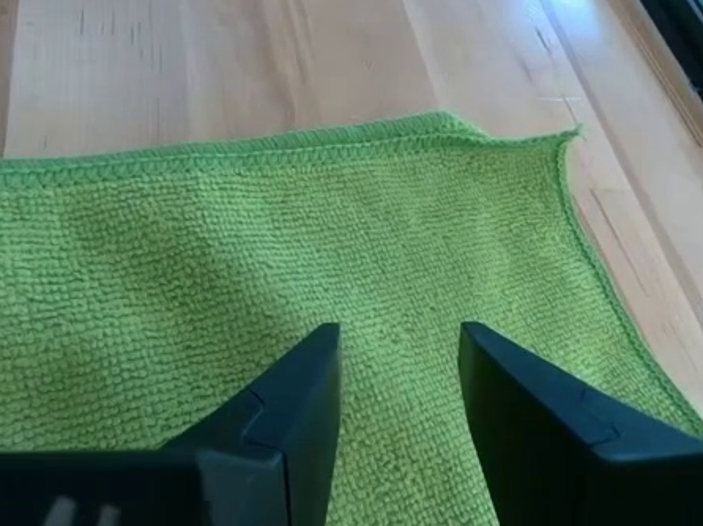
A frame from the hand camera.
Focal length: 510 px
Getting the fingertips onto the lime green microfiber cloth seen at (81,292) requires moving 7.3 cm to the left, 0.7 cm up and 1.0 cm forward.
